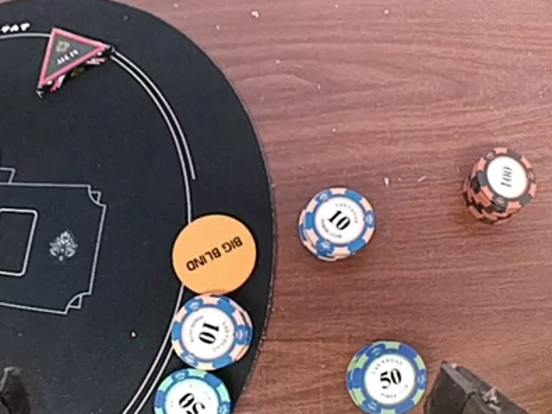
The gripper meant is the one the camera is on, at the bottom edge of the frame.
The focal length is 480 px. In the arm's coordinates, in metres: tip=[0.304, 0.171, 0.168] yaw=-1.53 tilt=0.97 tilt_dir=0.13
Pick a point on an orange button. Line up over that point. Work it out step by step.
Orange button: pixel (214, 249)
Going straight down, the gripper lands at: (275, 409)
Offset right in the picture ≈ -0.030 m
Offset up in the picture ≈ 0.091 m
Picture right, in the arm's axes = (cos(yaw), sin(yaw)) = (cos(-1.53), sin(-1.53)) = (0.041, -0.999)
Picture up, in the arm's axes = (-sin(yaw), cos(yaw)) = (0.999, 0.041)
Move = offset right × picture right + offset up × picture up = -0.030 × (0.041, -0.999) + 0.091 × (0.999, 0.041) = (0.090, 0.034) m
Target = tip + move = (0.304, 0.171) + (0.090, 0.034) = (0.394, 0.205) m
Length of the move = √(0.090² + 0.034²) = 0.096 m
Already lined up (within 0.02 m)? 0.096 ≥ 0.02, so no
